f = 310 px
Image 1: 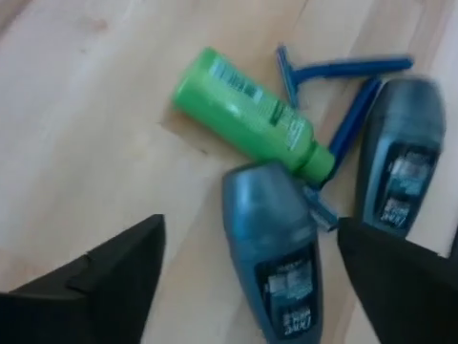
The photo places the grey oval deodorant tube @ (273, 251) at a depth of 146 mm.
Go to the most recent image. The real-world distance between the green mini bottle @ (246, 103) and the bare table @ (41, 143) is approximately 106 mm.
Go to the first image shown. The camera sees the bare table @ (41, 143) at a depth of 153 mm.
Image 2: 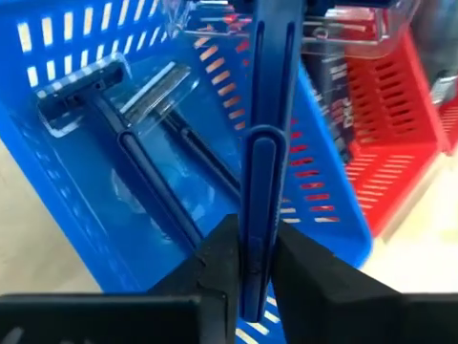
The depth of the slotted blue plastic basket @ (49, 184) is 83 mm.
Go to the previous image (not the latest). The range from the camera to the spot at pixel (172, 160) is 174 mm.
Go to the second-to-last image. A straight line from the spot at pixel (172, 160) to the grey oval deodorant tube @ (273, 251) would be 74 mm long.
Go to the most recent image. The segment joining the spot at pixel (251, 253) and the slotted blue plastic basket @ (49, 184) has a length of 58 mm.
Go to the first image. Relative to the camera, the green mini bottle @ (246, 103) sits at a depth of 163 mm.
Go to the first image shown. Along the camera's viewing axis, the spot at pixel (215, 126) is 165 mm out.
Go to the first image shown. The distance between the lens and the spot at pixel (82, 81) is 163 mm.
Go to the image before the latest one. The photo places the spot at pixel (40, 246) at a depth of 148 mm.
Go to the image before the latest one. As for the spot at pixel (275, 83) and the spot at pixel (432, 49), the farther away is the spot at pixel (432, 49).
